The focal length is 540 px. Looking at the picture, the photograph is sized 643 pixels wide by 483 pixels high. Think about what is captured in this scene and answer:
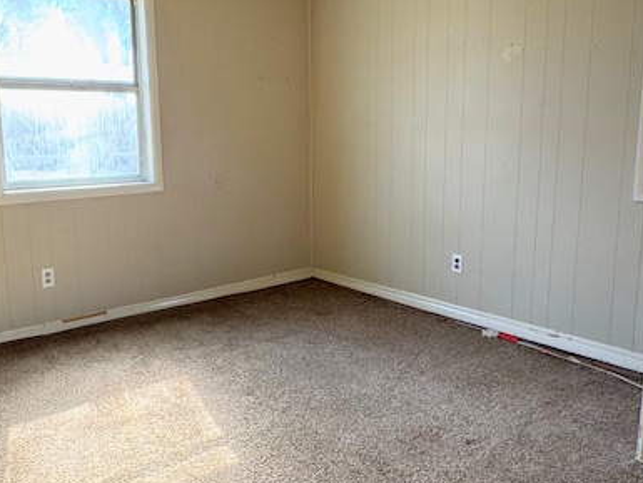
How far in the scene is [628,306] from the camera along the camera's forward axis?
2911 millimetres

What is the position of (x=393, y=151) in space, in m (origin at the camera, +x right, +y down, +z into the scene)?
(0.49, -0.64, 3.84)

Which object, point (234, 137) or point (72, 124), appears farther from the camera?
point (234, 137)

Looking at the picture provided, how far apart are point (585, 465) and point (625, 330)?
107 cm

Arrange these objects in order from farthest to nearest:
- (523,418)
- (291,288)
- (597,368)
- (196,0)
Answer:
(291,288)
(196,0)
(597,368)
(523,418)

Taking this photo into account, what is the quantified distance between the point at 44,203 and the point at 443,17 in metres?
2.73

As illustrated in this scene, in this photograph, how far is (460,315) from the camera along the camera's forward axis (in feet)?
11.8

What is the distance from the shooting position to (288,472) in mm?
1986

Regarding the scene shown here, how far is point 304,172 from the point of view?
445 cm

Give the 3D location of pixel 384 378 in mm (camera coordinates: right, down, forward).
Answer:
(301, 675, 2771)

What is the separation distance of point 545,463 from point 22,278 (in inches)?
112

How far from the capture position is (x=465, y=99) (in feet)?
11.1

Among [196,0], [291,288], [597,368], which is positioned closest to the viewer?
[597,368]

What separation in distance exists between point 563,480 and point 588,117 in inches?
70.0

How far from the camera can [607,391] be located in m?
2.69

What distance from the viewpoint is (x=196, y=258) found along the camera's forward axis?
3889mm

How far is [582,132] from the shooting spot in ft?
9.63

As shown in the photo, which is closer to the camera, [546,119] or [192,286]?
[546,119]

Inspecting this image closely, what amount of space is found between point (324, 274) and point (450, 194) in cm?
140

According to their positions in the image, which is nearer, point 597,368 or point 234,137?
point 597,368

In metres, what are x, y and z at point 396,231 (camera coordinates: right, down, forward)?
(0.52, -0.08, 3.93)

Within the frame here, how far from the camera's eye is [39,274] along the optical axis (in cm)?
315

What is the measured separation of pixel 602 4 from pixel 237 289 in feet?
9.59
